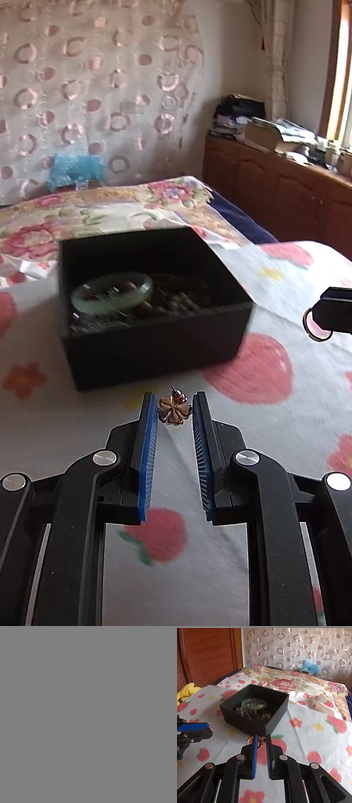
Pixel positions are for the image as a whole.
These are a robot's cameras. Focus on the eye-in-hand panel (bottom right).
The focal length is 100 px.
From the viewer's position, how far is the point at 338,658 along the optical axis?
125.5 centimetres

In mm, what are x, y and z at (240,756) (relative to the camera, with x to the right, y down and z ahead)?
(-20, 35, 78)

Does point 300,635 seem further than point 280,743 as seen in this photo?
Yes

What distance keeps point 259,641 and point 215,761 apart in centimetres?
222.9

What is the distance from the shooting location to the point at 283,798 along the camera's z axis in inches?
5.00

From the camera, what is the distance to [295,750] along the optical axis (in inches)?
7.78

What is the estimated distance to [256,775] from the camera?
162 millimetres

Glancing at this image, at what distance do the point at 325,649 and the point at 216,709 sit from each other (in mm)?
2003

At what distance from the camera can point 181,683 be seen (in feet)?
2.172

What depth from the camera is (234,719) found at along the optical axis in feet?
0.731

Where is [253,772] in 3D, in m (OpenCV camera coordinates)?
(-0.008, 0.044, 0.068)

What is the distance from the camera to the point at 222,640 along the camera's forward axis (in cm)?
86.6

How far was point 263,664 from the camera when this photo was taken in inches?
80.03

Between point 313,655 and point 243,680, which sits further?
point 313,655

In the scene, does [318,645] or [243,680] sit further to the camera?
[318,645]

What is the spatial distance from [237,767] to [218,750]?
0.157 m

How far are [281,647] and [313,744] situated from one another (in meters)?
2.000
